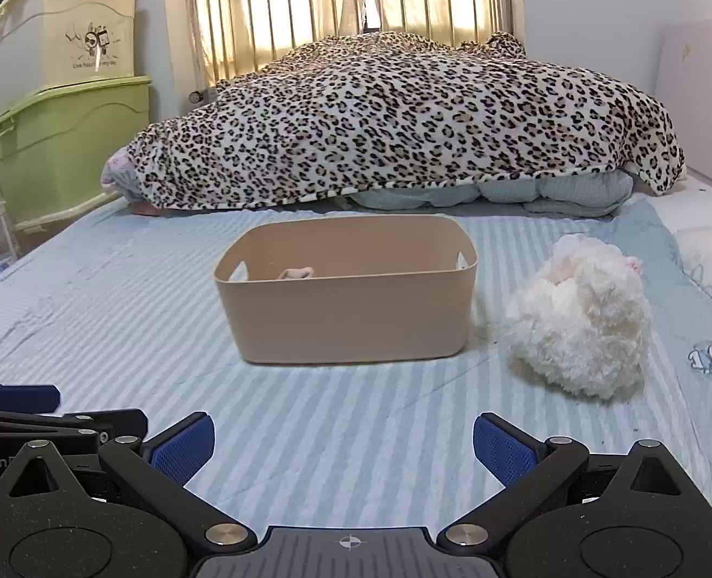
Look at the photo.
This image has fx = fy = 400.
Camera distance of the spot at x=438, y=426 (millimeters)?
363
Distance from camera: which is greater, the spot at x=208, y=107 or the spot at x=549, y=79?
spot at x=208, y=107
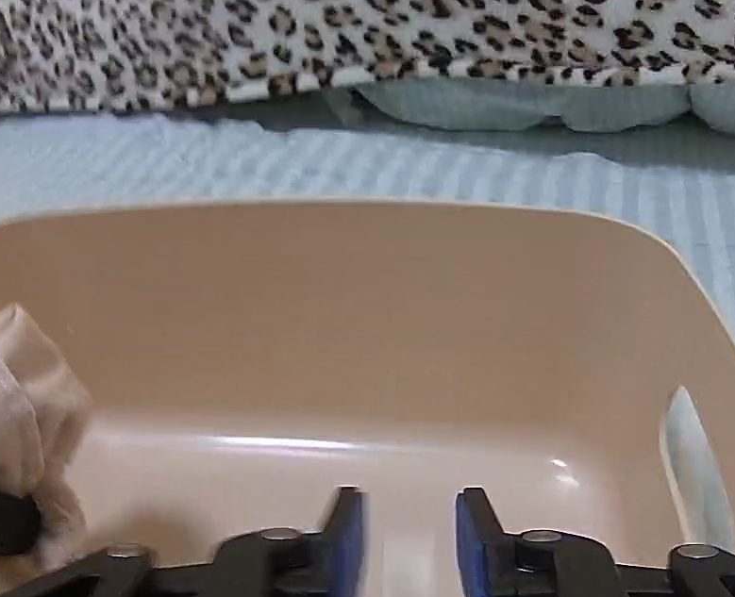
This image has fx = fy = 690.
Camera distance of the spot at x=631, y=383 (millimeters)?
251
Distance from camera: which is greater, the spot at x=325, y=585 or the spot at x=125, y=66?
spot at x=125, y=66
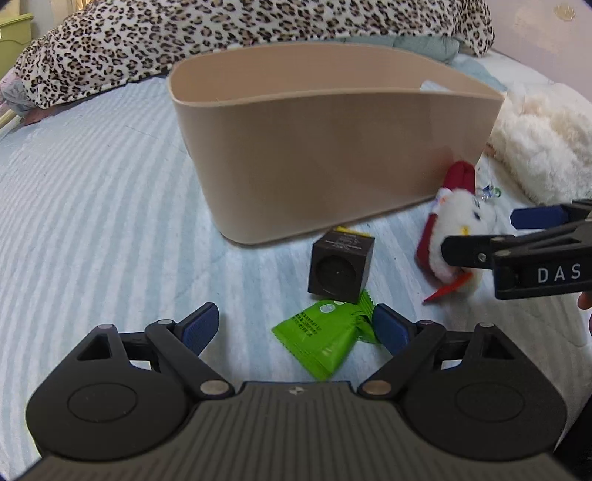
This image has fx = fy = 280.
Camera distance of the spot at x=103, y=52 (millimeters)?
424
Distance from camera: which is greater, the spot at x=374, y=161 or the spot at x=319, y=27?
spot at x=319, y=27
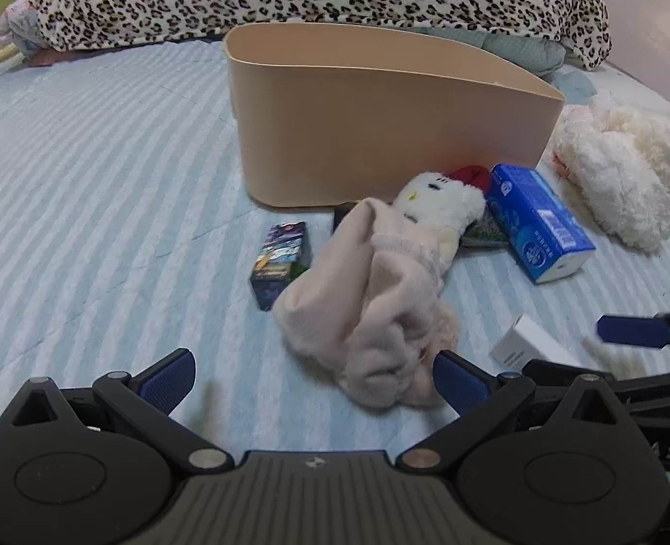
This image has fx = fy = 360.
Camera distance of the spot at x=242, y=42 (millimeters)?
296
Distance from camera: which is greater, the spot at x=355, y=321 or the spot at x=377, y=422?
spot at x=377, y=422
